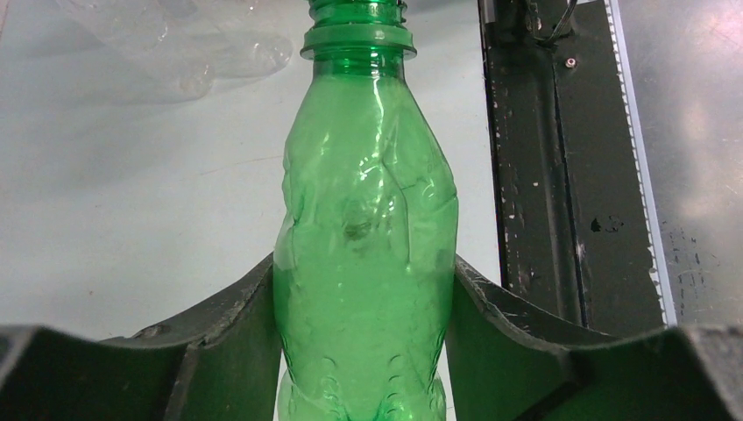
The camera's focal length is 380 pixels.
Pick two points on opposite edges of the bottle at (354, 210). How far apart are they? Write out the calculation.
True size ≈ 4.9 cm
Edge pixels: (286, 206), (457, 218)
Apparent size = √((457 − 286)² + (218 − 206)²) = 171 px
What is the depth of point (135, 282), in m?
0.422
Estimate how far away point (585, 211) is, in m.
0.337
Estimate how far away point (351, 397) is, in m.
0.099
